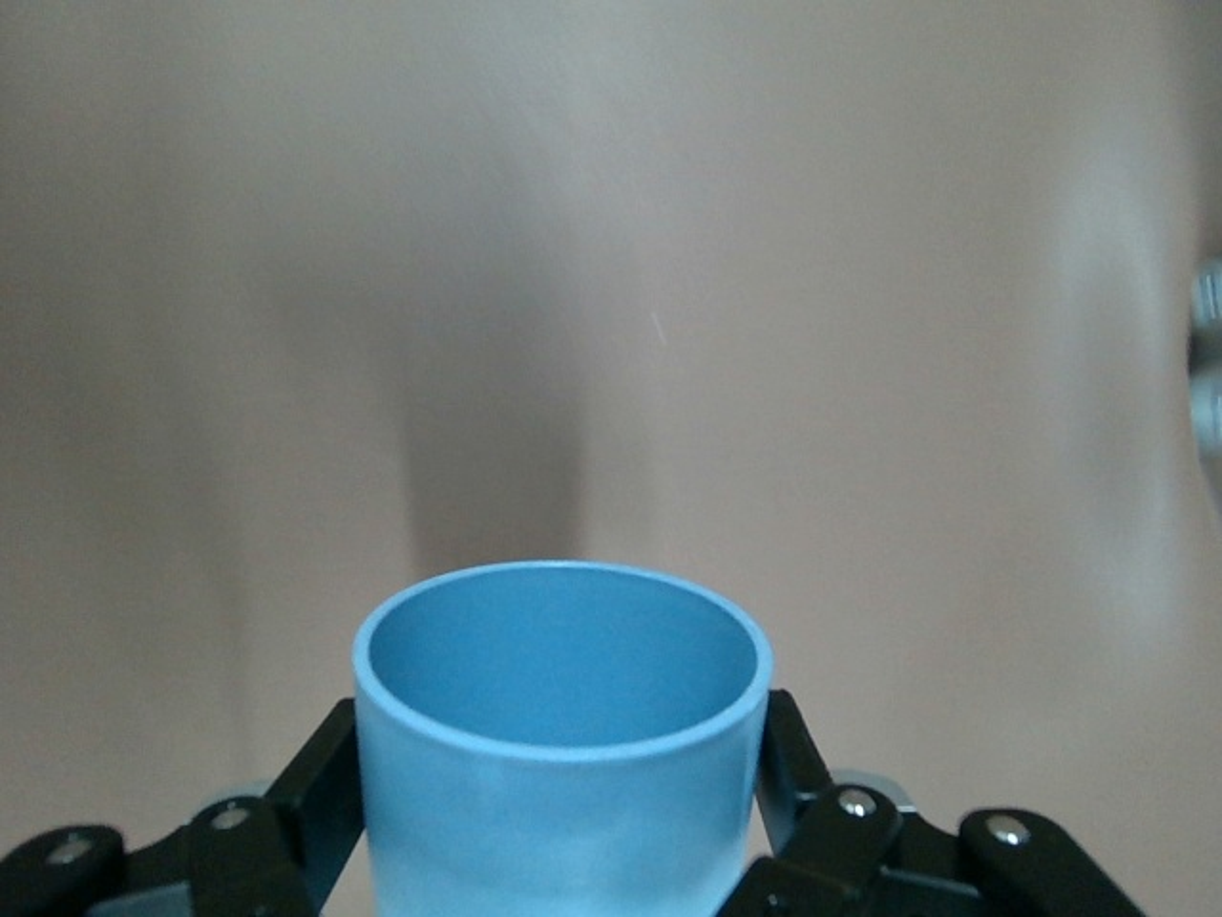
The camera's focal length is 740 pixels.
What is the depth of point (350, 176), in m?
0.311
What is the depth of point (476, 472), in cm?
31.7
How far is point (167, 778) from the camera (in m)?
0.292
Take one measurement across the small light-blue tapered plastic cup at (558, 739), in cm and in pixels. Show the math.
Physical span ≈ 6.9 cm
Edges: (359, 739), (760, 739)
Span in the image = 760 − 359 = 401 px
